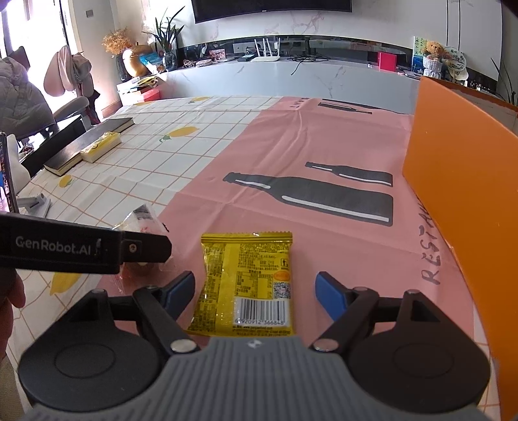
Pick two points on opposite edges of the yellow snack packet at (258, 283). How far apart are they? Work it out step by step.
True size ≈ 5.0 cm
Edge pixels: (204, 285), (290, 283)
Apparent size = √((290 − 204)² + (285 − 283)²) = 86 px
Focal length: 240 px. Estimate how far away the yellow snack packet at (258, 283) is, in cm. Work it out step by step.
Depth = focal length × true size / apparent size = 240 × 5.0 / 86 = 14.0 cm
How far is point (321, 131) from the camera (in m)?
0.32
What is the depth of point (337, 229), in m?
0.19
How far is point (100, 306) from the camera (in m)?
0.07
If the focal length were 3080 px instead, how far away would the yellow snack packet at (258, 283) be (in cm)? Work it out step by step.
Depth = focal length × true size / apparent size = 3080 × 5.0 / 86 = 179.1 cm
